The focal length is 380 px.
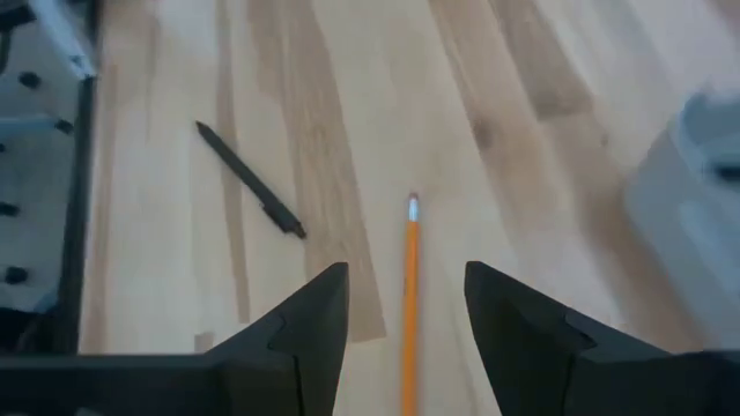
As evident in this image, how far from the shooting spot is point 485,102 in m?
0.268

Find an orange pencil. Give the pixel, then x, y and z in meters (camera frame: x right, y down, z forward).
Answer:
[411, 312], at (0.025, 0.063, 0.231)

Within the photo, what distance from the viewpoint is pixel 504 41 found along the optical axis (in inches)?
11.02

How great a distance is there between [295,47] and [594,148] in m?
0.245

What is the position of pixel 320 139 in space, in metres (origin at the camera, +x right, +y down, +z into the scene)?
(-0.038, -0.055, 0.288)

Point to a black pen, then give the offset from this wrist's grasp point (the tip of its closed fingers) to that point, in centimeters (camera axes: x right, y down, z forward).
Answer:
[251, 178], offset (-10.0, -4.3, 17.4)

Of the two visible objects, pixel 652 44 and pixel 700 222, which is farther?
pixel 652 44

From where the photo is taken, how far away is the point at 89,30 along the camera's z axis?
38.1 cm

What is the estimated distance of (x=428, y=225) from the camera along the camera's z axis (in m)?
0.249

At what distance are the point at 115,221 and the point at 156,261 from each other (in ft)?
0.193

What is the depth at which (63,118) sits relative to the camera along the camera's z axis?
0.359 meters

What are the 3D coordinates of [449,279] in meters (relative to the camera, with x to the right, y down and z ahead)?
(0.049, 0.043, 0.236)

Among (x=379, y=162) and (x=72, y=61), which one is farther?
(x=72, y=61)

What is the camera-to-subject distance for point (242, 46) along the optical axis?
33.5cm

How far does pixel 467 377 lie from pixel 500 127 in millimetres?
163

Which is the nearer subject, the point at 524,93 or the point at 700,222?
the point at 700,222

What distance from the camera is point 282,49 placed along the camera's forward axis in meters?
0.324

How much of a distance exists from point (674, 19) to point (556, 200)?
157mm

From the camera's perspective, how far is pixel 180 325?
0.265 metres
